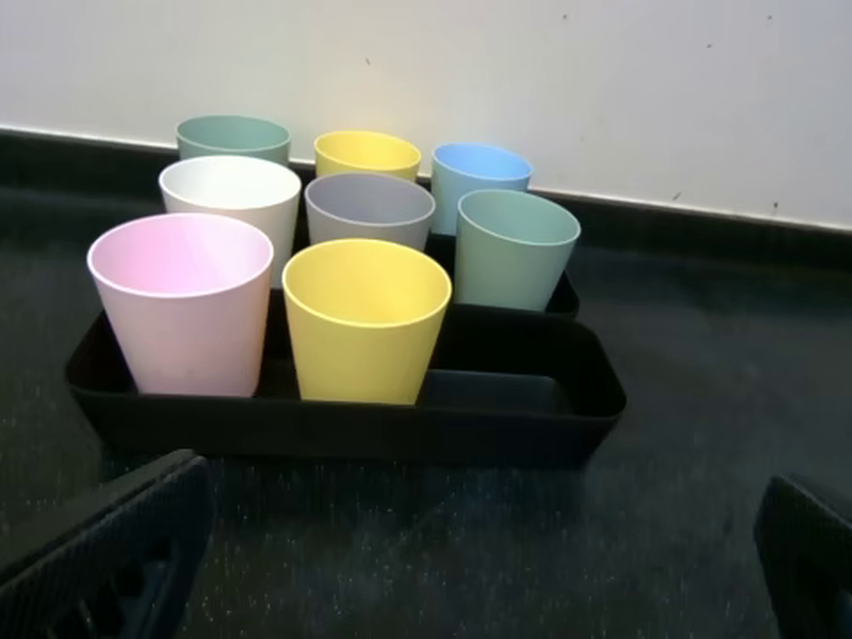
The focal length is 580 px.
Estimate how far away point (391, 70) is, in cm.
42.6
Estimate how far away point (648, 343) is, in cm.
41.5
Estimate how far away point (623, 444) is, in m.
0.32
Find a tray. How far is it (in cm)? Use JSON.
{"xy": [496, 371], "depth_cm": 34.9}
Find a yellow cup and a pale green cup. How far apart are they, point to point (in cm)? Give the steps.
Yellow cup: at (366, 286), depth ≈ 29.2 cm
Pale green cup: at (512, 251), depth ≈ 32.0 cm
Offset in the image plane ≈ 7.9 cm
Depth offset = 32.0 - 29.2 = 2.8 cm
Straight-line distance = √(offset in the image plane² + depth offset²) = √(7.9² + 2.8²) = 8.4 cm
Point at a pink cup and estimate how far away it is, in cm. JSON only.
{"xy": [180, 265], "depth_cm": 28.0}
